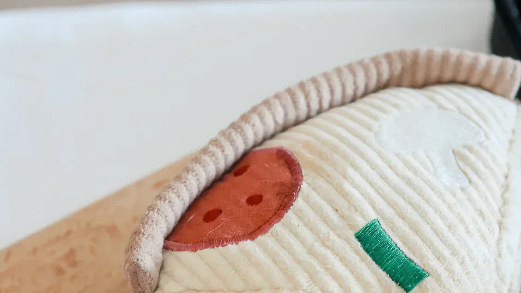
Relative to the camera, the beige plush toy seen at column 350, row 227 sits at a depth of 32.0 cm.
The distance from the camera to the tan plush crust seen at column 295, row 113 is 36.3 cm.
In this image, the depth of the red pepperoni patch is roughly 33.3 cm.
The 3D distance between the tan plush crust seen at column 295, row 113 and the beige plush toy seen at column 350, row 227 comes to 5.8 cm.
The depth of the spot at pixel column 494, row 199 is 33.5 cm.
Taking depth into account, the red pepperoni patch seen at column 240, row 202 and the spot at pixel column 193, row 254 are 2.2 cm apart.
